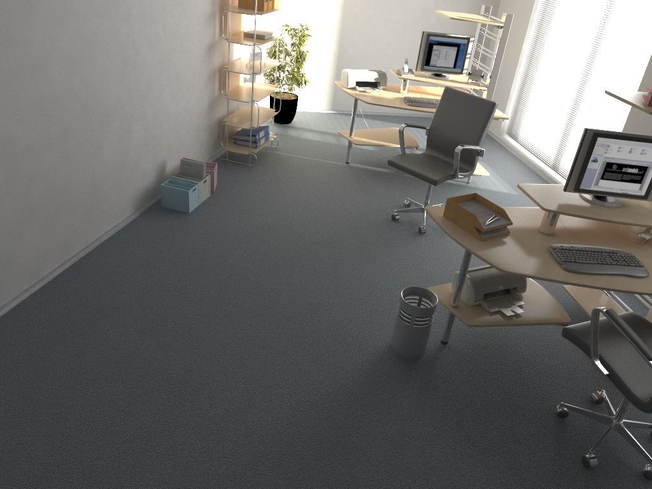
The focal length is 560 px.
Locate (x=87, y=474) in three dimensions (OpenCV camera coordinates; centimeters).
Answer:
(-101, 98, 240)

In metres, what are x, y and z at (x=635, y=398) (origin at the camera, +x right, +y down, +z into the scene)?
(1.34, 0.67, 2.45)

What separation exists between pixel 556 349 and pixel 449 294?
77 cm

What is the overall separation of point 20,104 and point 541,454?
10.6 feet

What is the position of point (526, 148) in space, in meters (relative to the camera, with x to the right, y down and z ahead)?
(2.30, -1.10, 6.46)

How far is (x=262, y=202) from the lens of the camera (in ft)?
15.7

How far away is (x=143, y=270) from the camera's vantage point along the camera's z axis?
374cm

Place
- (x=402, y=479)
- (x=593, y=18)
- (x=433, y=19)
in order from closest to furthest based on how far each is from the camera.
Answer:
(x=402, y=479)
(x=593, y=18)
(x=433, y=19)

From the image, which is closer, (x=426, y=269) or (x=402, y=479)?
(x=402, y=479)

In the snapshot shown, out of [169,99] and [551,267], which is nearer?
[551,267]

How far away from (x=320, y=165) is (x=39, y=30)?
304cm

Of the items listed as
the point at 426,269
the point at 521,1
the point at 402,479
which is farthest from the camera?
the point at 521,1

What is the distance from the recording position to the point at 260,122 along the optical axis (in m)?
5.41

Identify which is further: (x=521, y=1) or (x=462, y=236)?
(x=521, y=1)

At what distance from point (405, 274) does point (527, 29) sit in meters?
3.87

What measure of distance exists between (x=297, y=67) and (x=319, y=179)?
1.77 metres

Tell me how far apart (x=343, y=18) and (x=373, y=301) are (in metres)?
4.26

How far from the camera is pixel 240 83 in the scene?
5547 mm

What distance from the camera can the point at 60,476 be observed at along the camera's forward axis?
7.79ft

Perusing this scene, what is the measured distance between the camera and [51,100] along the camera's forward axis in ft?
10.6

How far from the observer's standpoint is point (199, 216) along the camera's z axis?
4474mm

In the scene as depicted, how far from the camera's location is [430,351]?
334 centimetres

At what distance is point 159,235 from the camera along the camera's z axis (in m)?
4.15
